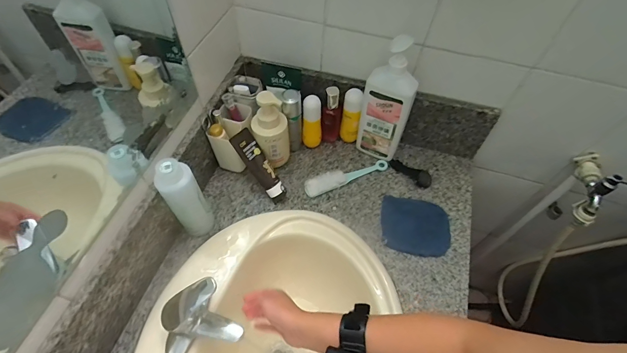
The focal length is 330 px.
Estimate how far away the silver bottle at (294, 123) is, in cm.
75.6
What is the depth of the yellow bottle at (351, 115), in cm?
77.7
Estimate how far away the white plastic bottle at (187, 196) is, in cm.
61.3
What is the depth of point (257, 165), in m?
0.692
